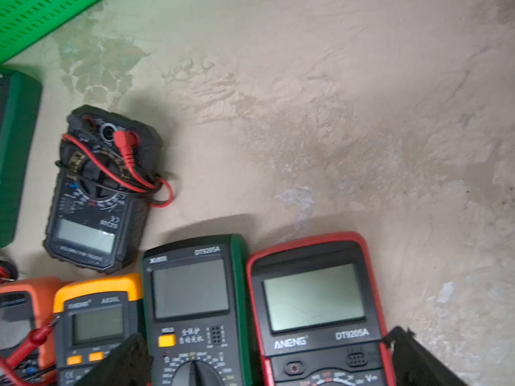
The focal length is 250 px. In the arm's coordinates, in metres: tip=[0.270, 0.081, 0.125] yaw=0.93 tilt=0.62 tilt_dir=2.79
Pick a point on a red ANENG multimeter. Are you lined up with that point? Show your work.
Red ANENG multimeter: at (330, 378)
Where the gripper would land if lowered vertically: (294, 300)
Gap right in the picture ≈ 0.023 m
Gap up in the picture ≈ -0.045 m
Picture right, in the arm's axes = (cos(yaw), sin(yaw)) = (cos(0.93), sin(0.93)) = (0.598, 0.802)
Picture up, in the arm's axes = (-sin(yaw), cos(yaw)) = (-0.802, 0.598)
Move = gap right × picture right + gap up × picture up = 0.023 × (0.598, 0.802) + (-0.045) × (-0.802, 0.598) = (0.050, -0.008) m
New position = tip + move = (0.270, 0.081) + (0.050, -0.008) = (0.320, 0.073) m
Distance to move = √(0.050² + (-0.008)²) = 0.051 m
Lined up (within 0.02 m)? 0.051 ≥ 0.02, so no
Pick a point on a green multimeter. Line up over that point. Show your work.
Green multimeter: at (197, 308)
Where the gripper would land if lowered vertically: (294, 300)
Gap right in the picture ≈ -0.072 m
Gap up in the picture ≈ -0.009 m
Picture right, in the arm's axes = (cos(yaw), sin(yaw)) = (cos(0.93), sin(0.93)) = (0.598, 0.802)
Picture up, in the arm's axes = (-sin(yaw), cos(yaw)) = (-0.802, 0.598)
Move = gap right × picture right + gap up × picture up = -0.072 × (0.598, 0.802) + (-0.009) × (-0.802, 0.598) = (-0.036, -0.063) m
New position = tip + move = (0.270, 0.081) + (-0.036, -0.063) = (0.234, 0.018) m
Distance to move = √((-0.036)² + (-0.063)²) = 0.073 m
Lined up already (within 0.02 m)? 0.073 ≥ 0.02, so no
